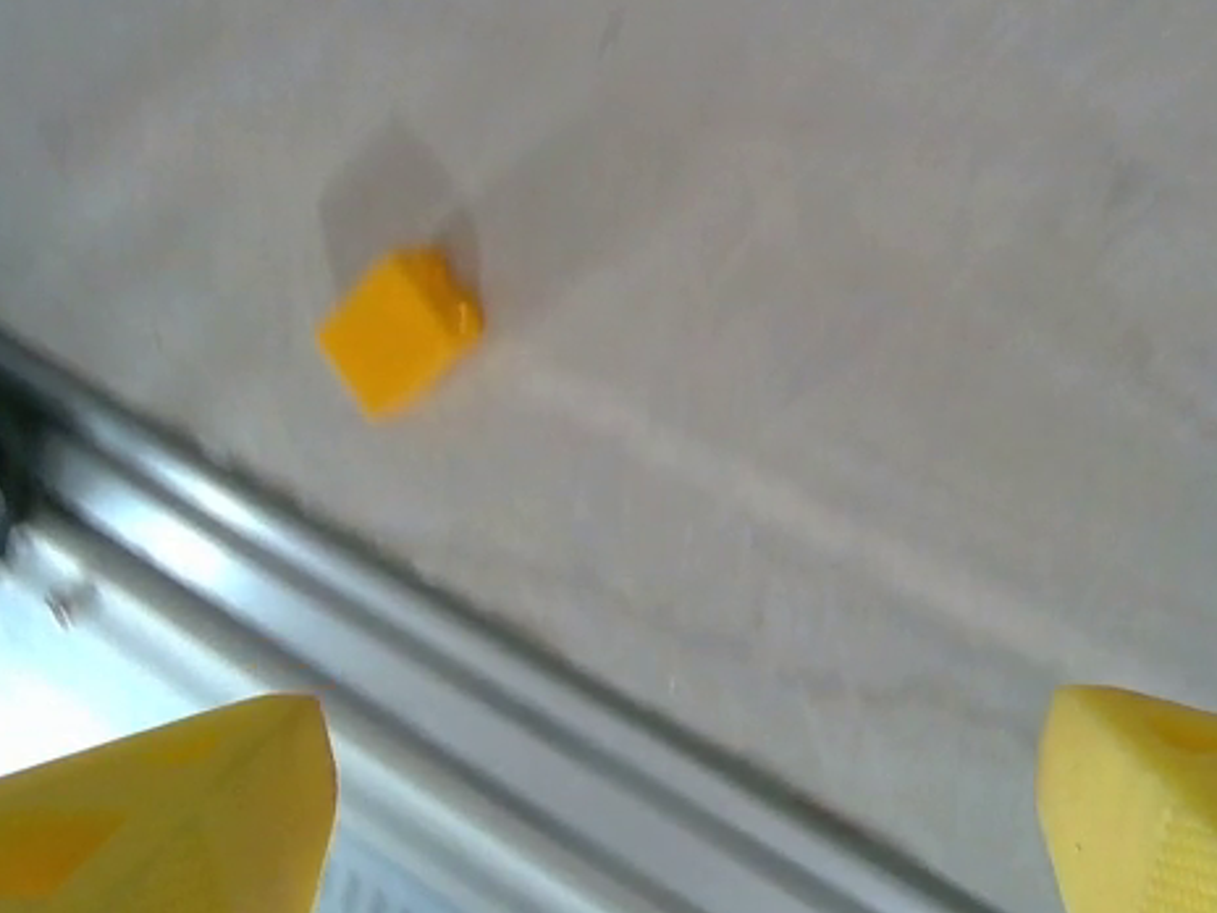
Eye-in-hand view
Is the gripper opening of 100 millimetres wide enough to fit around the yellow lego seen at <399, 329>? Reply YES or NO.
YES

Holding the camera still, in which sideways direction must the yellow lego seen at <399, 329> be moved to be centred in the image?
right

